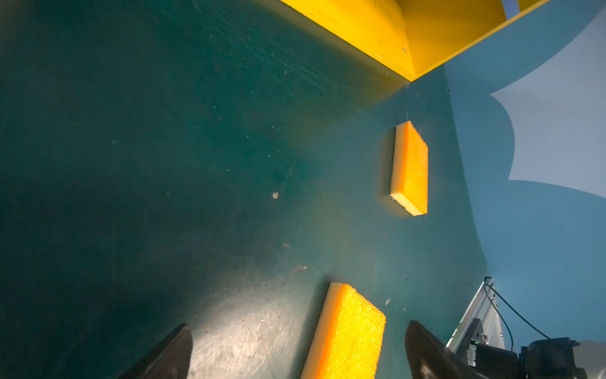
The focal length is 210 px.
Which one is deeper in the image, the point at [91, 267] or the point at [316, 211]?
The point at [316, 211]
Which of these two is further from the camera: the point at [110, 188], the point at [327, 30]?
The point at [327, 30]
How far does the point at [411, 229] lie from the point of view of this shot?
Approximately 31.6 centimeters
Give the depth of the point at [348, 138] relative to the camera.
Approximately 24.2 centimeters
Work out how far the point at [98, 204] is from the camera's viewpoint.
Approximately 10.4 centimeters
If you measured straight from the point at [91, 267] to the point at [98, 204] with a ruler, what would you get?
Approximately 2.8 centimeters
